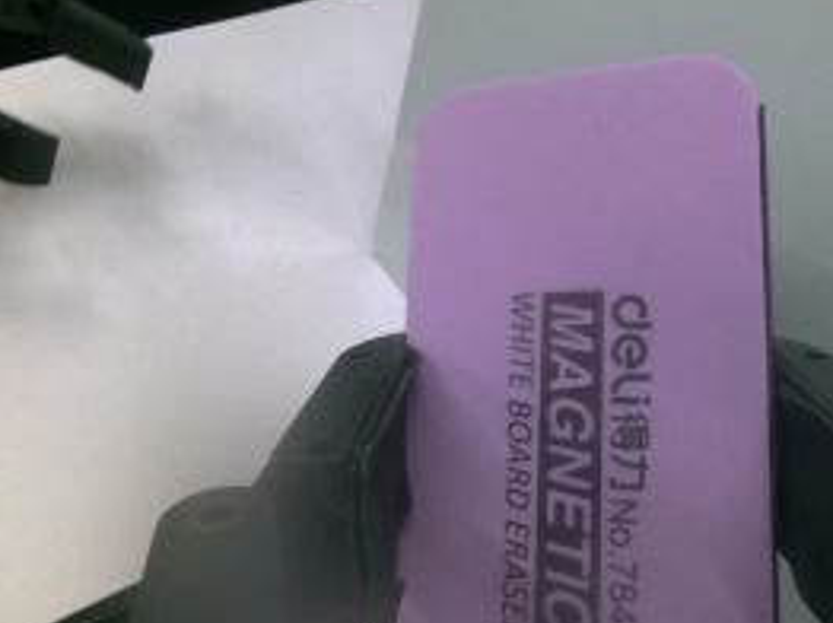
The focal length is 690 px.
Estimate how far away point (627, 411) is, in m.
0.08
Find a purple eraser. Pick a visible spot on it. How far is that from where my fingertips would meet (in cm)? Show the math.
Where the fingertips would meet: at (571, 383), depth ≈ 11.2 cm
Purple eraser: at (586, 618), depth ≈ 7.5 cm
Ahead = object depth - fingertip depth = 7.5 - 11.2 = -3.7 cm
Right of the fingertips ≈ -0.1 cm
Down from the fingertips ≈ 2.4 cm
Total distance = sqrt(ahead^2 + right^2 + down^2) = sqrt((-3.7)^2 + (-0.1)^2 + 2.4^2) = 4.4 cm
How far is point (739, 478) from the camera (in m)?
0.07
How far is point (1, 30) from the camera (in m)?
0.28
